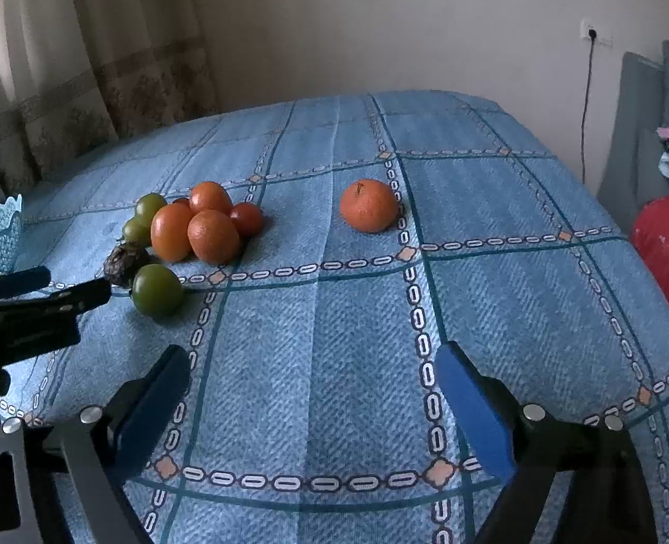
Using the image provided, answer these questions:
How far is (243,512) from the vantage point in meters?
0.106

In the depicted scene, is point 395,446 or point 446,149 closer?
point 395,446

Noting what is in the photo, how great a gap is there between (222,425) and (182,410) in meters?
0.025

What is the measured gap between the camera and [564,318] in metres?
0.146

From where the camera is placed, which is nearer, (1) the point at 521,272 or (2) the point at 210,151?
(1) the point at 521,272

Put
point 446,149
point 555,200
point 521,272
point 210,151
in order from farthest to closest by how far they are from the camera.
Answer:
point 210,151
point 446,149
point 555,200
point 521,272

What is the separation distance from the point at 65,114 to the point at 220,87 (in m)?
0.682

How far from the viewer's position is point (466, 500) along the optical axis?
0.326 feet

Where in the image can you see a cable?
(589, 67)

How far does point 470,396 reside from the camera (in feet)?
0.280

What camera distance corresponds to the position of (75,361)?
16.5cm

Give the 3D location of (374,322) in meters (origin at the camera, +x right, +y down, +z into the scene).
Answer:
(0.022, 0.027, 0.171)

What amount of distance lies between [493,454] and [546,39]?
137.6cm

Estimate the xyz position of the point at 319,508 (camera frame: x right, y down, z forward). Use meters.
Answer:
(-0.004, 0.097, 0.107)

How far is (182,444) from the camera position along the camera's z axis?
13.1 cm

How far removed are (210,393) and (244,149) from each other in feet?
0.972

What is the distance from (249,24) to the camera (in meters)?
0.861

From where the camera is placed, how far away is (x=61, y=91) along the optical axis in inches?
16.87
